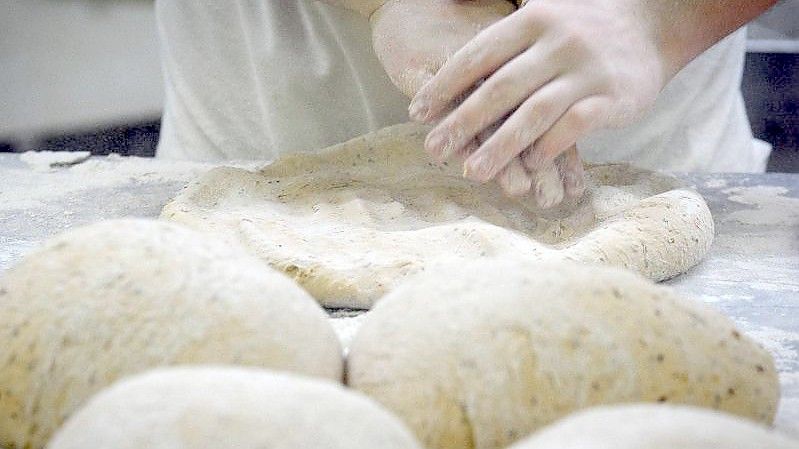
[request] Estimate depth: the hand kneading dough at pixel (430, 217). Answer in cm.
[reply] 100.1 cm.
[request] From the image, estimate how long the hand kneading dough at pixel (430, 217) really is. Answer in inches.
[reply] 15.7 in.
